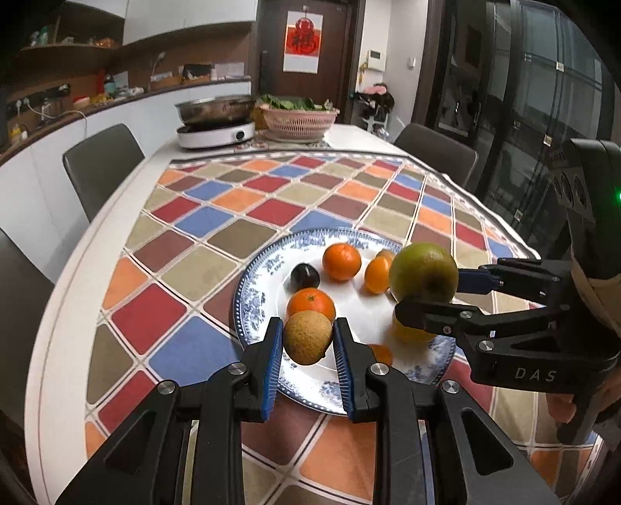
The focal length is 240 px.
- How much distance separates the camera from the hotplate @ (x=215, y=124) (centimetres)?
- ~55.5 centimetres.
- What is the depth value of the small brown round fruit @ (x=307, y=337) (centimetres)?
- ~10.3 centimetres.
- So how far away from us is the dark plum @ (x=306, y=276) in this picture (centimetres)?
- ~22.4 centimetres.
- Report the point-to-point distance between the checkered tablecloth @ (x=217, y=217) and the small brown round fruit @ (x=307, y=337). Give it in centimetres.
- ~27.8 centimetres.
- Is the checkered tablecloth @ (x=217, y=217) or is the blue-and-white plate @ (x=256, y=295) the farther one from the camera?
- The checkered tablecloth.
- Tell me which of the surface at (x=177, y=229) and the surface at (x=358, y=462) sits nearer to the lens.
- The surface at (x=358, y=462).
